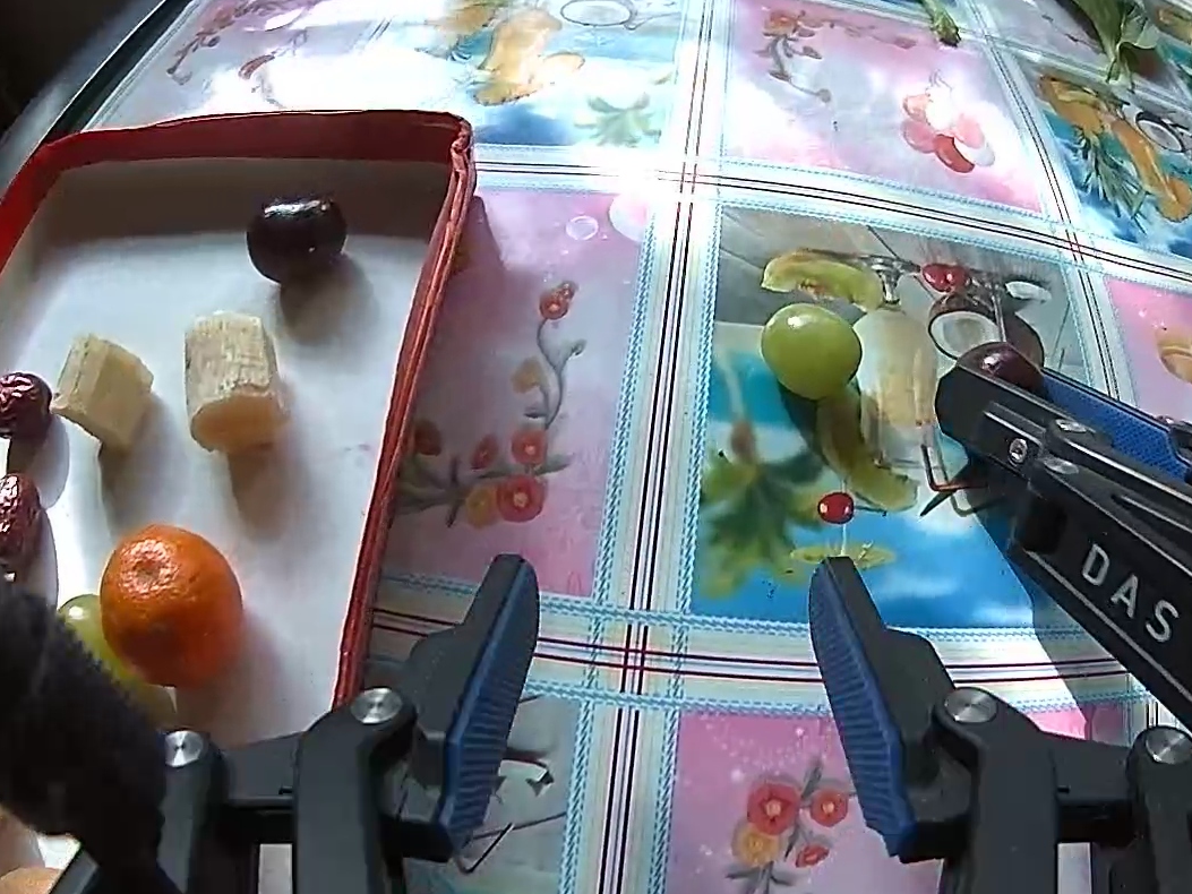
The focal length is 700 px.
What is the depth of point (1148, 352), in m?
0.207
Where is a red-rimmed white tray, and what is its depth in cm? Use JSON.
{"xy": [118, 237], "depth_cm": 19.3}
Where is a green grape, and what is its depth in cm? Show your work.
Position in the image: (809, 349)
Opposite edges: (765, 328), (855, 373)
Size in pixels = √((855 − 765)² + (373 − 328)²) = 101 px
Real size ≈ 2.6 cm
Depth = focal length × real size ÷ size in pixels = 700 × 2.6 ÷ 101 = 18.0 cm
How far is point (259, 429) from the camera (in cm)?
15.4
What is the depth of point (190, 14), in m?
0.277
